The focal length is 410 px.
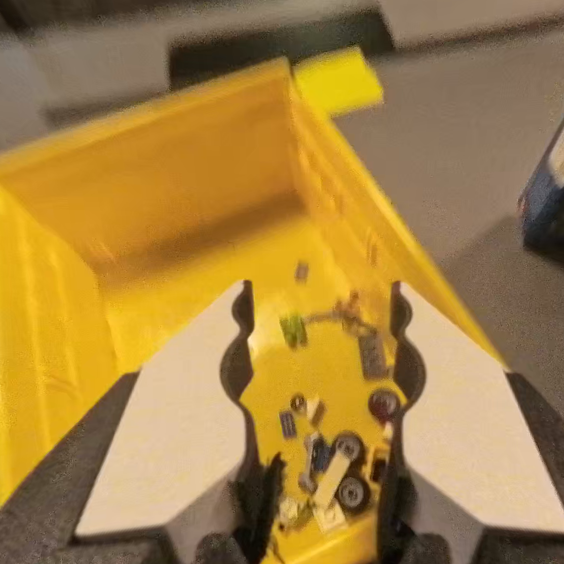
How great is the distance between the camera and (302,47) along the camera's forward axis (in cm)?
49.7

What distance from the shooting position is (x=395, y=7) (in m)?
0.511

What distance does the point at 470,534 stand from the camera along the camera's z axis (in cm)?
5.6

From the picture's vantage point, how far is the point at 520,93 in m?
0.396

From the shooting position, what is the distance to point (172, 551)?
0.198ft

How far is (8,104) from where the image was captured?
1.718ft

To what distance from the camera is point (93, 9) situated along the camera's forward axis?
2.194 metres

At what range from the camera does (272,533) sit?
22.6 cm

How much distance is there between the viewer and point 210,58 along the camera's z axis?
51.2 cm
